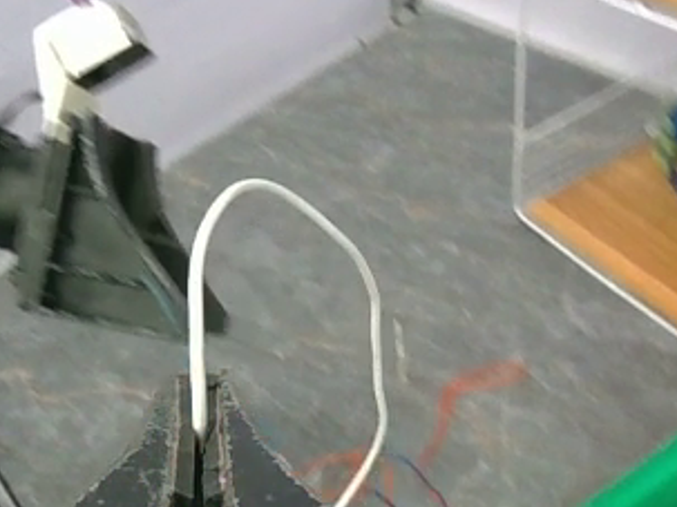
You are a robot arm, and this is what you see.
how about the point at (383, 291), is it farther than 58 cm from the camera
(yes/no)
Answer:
yes
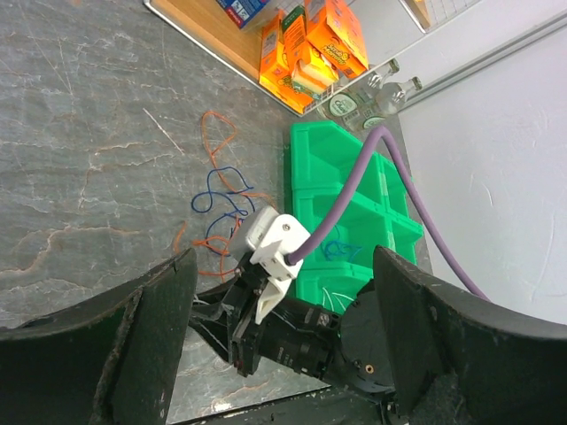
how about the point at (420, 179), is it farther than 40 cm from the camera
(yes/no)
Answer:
yes
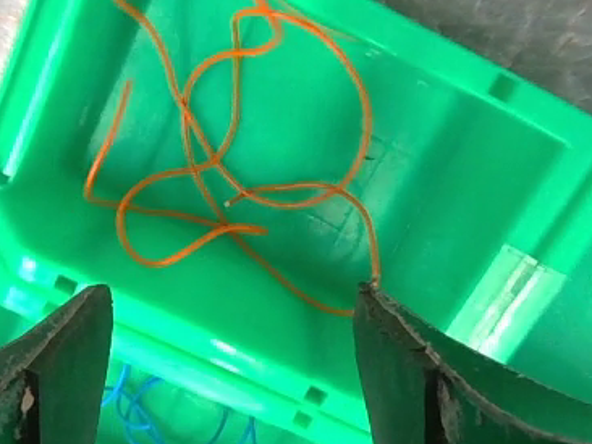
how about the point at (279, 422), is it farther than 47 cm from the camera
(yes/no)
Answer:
no
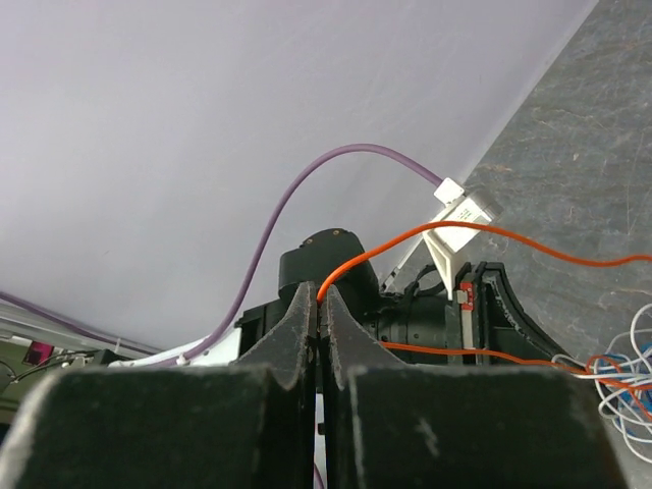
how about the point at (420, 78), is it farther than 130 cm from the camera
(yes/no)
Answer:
no
